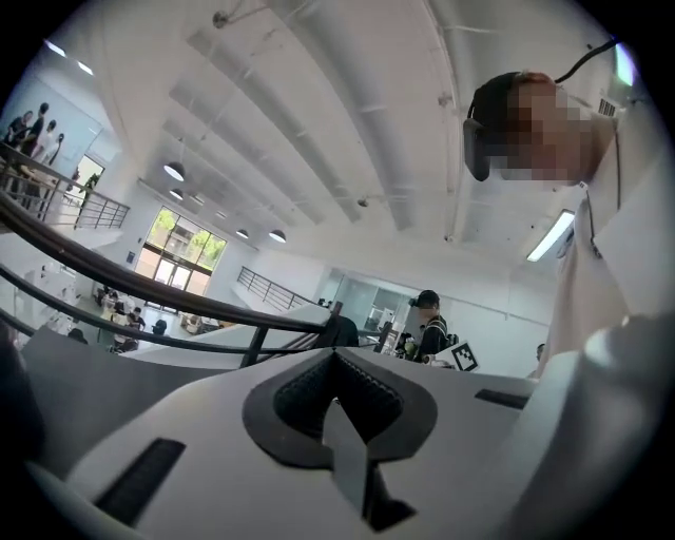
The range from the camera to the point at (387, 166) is 8 feet.
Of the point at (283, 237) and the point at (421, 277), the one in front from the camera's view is the point at (421, 277).
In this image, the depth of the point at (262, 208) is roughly 16 feet.
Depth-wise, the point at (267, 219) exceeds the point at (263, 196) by 4 feet.
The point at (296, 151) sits 8 feet from the camera.
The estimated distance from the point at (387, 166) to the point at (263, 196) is 13 feet.
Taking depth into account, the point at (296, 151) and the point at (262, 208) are 9 feet apart.
